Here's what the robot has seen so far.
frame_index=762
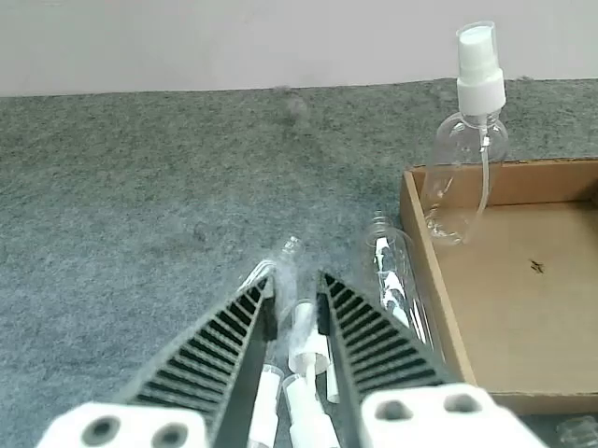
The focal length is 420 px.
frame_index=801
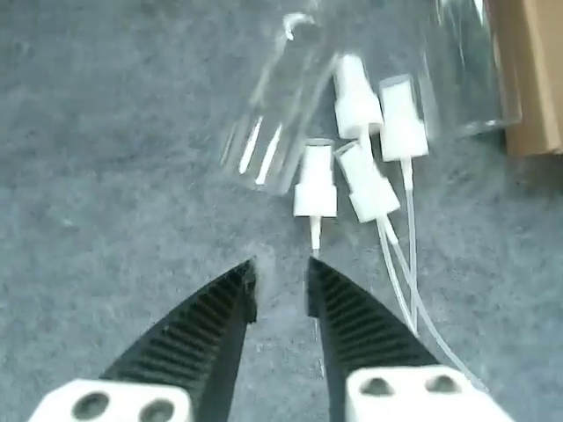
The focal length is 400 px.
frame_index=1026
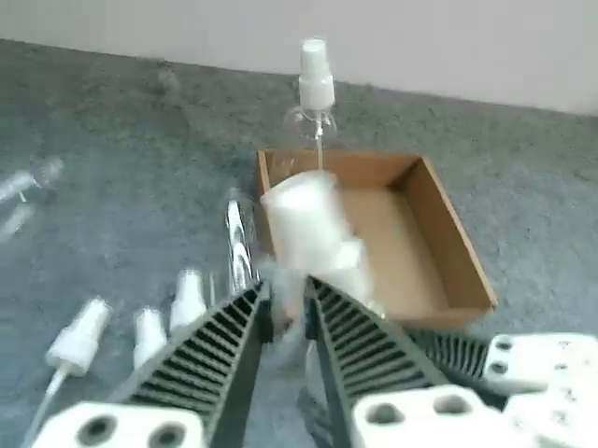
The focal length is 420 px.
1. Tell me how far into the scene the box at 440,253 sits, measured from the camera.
345 mm
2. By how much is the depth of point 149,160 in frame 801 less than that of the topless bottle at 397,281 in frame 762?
46 mm
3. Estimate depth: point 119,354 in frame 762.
256 mm
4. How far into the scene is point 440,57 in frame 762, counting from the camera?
408 mm
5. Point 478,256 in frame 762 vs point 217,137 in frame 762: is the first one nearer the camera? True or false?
True
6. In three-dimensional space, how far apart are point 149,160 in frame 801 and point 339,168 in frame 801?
111 mm
